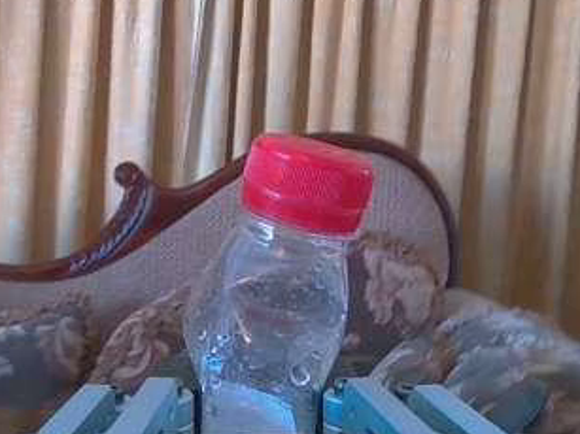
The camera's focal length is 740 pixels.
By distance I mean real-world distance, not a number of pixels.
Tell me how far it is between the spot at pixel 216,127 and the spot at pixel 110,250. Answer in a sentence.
Measured in 3D, the distance from the spot at pixel 216,127 to the spot at pixel 110,250 is 67 cm.
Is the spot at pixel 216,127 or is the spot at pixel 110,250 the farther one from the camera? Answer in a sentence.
Of the two, the spot at pixel 216,127 and the spot at pixel 110,250, the farther is the spot at pixel 216,127.
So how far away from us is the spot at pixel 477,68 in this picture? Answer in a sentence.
In camera coordinates, the spot at pixel 477,68 has a depth of 241 cm.
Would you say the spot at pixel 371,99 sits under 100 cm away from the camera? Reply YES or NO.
NO
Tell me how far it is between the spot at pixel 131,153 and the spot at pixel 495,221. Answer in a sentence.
The distance of the spot at pixel 131,153 from the spot at pixel 495,221 is about 119 cm.
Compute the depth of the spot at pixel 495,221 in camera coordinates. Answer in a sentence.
The camera is separated from the spot at pixel 495,221 by 247 cm.
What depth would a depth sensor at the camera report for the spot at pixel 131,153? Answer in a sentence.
As far as I can tell, the spot at pixel 131,153 is 223 cm from the camera.
